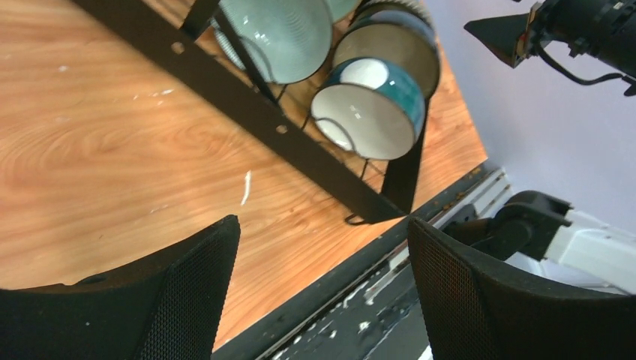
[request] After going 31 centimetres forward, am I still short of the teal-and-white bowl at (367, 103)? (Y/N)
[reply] N
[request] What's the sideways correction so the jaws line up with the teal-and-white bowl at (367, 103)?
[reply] Roughly 4.0 centimetres to the right.
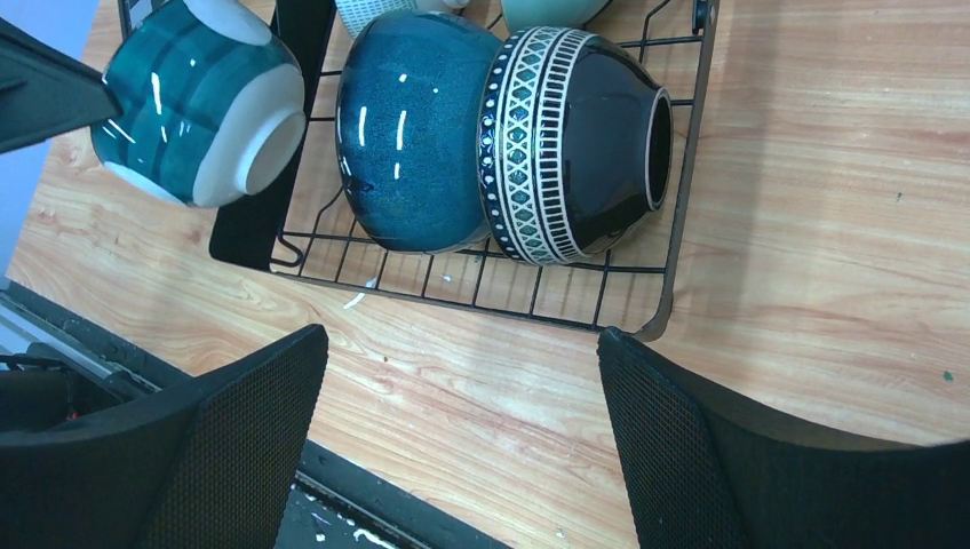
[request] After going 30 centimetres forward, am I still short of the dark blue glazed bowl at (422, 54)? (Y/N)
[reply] N
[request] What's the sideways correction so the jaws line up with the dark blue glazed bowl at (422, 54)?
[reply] Roughly 1.8 centimetres to the left.
